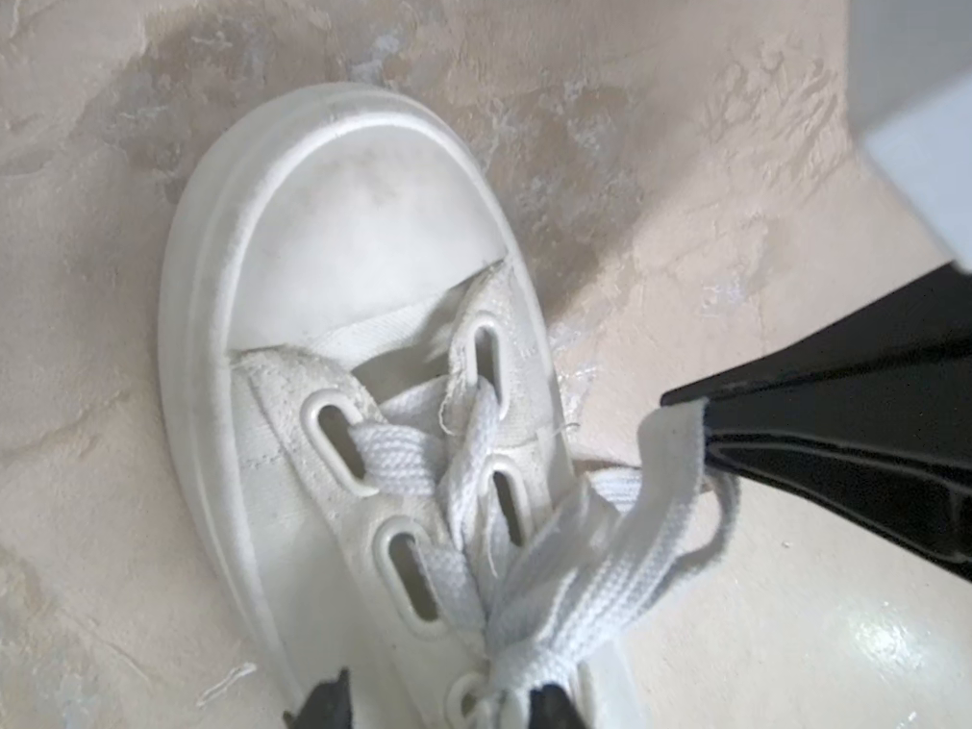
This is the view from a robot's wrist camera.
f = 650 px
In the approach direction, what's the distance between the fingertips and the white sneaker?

about 44mm

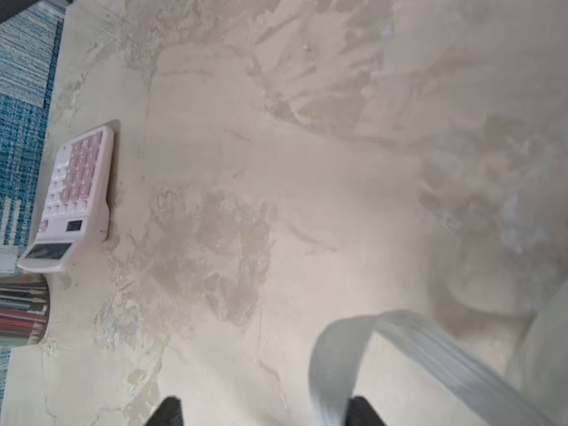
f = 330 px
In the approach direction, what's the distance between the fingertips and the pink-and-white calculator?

about 241mm

